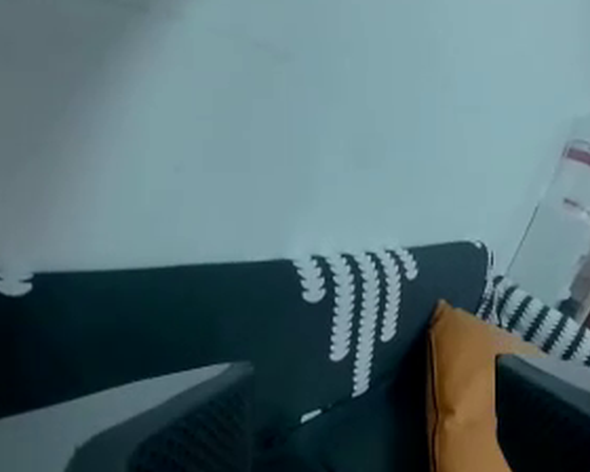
Q1. please estimate depth for the surface at (x=245, y=32)
A1. 303 mm.

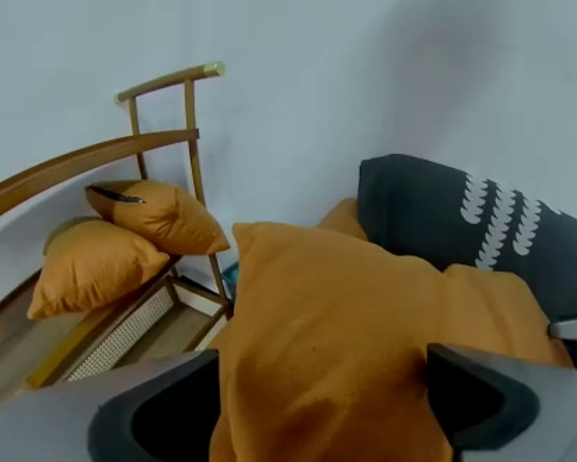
Q2. please estimate depth for the surface at (x=513, y=161)
A2. 240 mm.

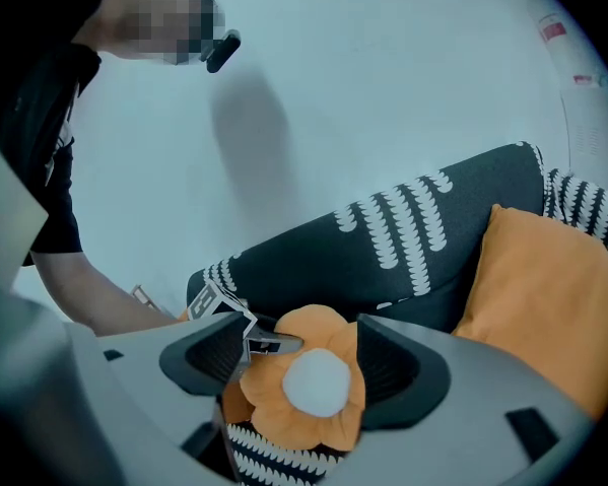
Q3. please estimate depth for the surface at (x=269, y=234)
A3. 468 mm.

